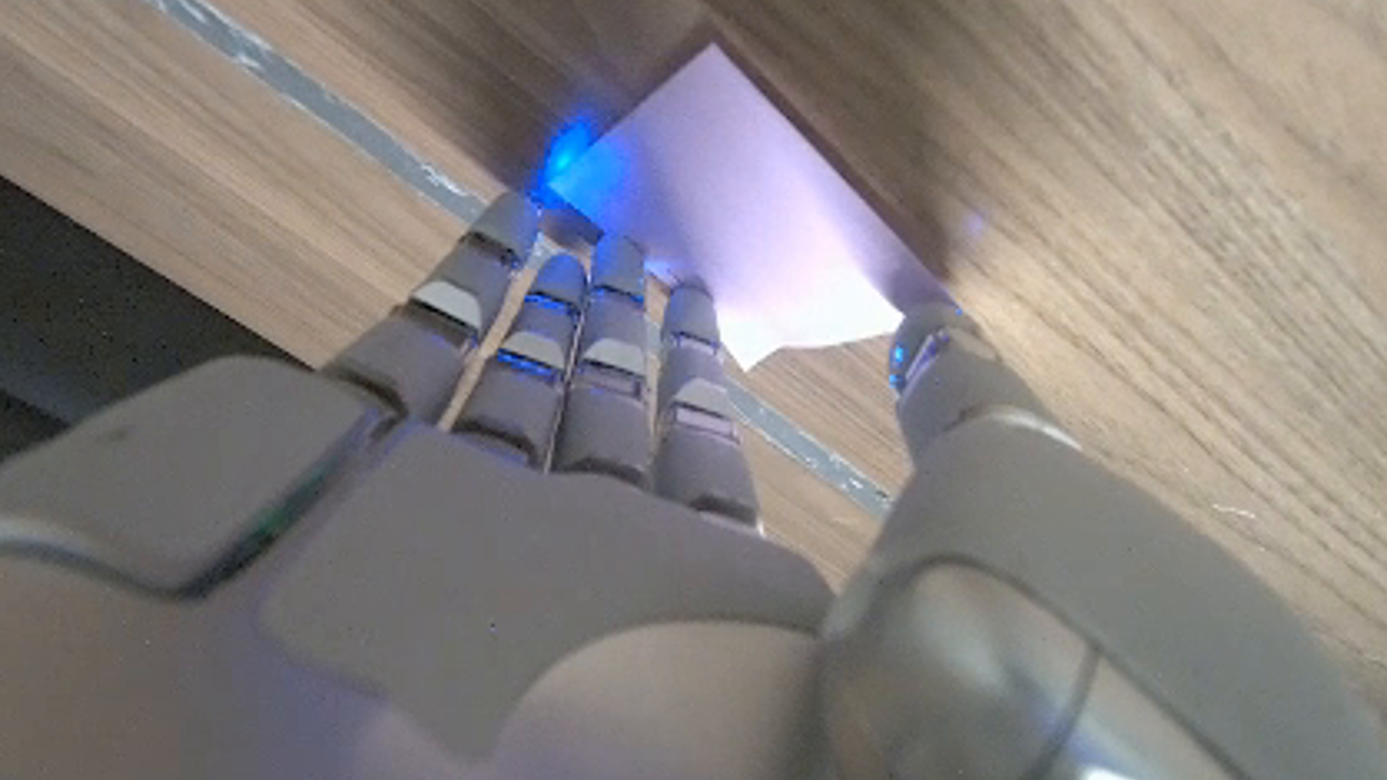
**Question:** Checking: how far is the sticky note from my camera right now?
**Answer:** Roughly 6.2 in.

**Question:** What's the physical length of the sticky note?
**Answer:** 2.8 in or so.

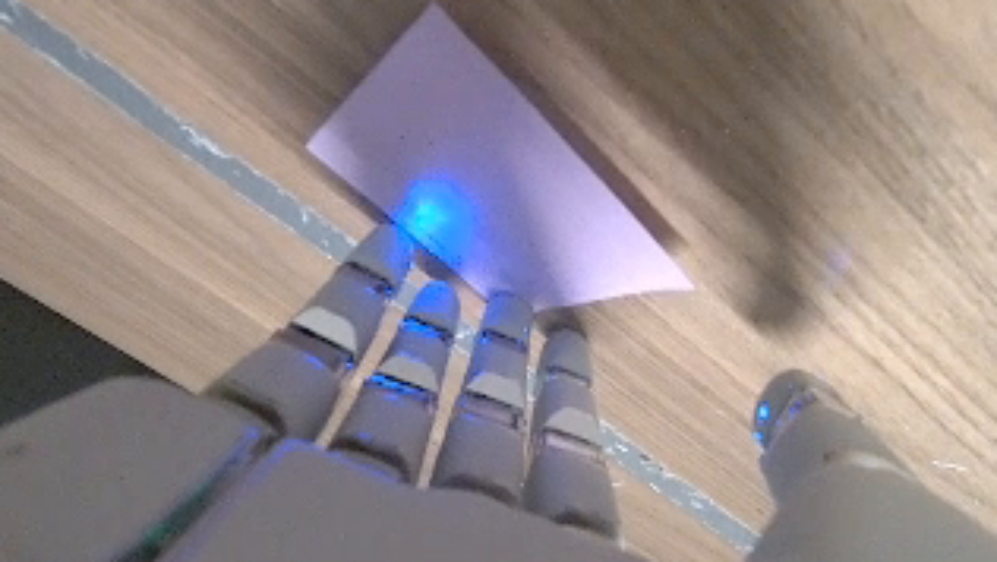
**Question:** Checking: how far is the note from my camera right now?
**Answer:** Roughly 5.0 in.

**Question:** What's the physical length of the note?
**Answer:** 2.3 in or so.

